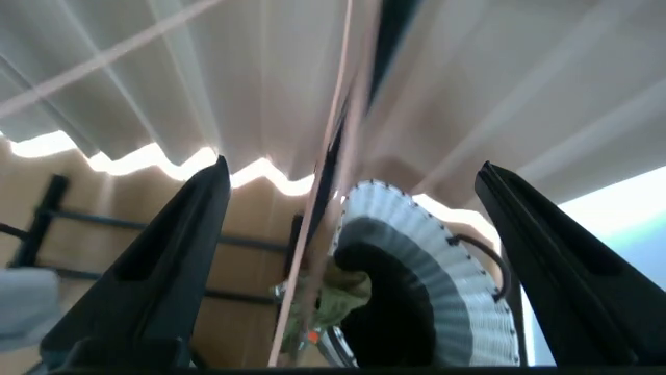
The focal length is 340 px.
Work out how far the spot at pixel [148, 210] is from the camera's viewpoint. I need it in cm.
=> 98.6 cm
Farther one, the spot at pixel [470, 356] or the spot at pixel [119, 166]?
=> the spot at pixel [119, 166]
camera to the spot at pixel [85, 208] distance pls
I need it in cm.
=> 95.4 cm
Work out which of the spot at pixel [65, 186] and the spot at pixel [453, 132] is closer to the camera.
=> the spot at pixel [453, 132]
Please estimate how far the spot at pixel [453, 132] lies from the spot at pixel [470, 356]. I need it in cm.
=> 48.7 cm
